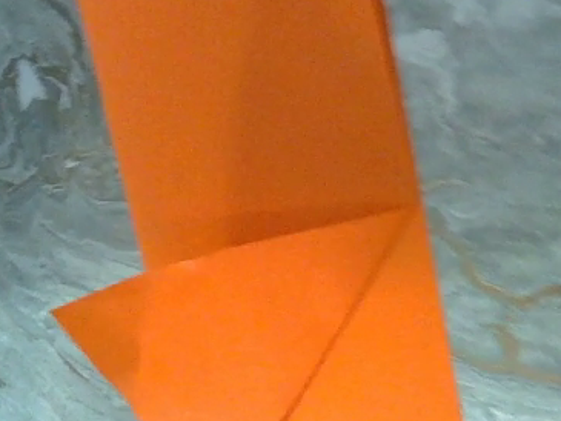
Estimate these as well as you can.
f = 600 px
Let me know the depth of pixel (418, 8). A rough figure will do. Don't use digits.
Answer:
eleven centimetres
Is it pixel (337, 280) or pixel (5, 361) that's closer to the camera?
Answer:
pixel (337, 280)
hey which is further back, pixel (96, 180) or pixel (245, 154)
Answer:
pixel (96, 180)
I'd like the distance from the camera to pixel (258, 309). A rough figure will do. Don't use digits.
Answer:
sixteen centimetres
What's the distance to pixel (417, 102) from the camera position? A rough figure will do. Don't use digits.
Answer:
twelve centimetres
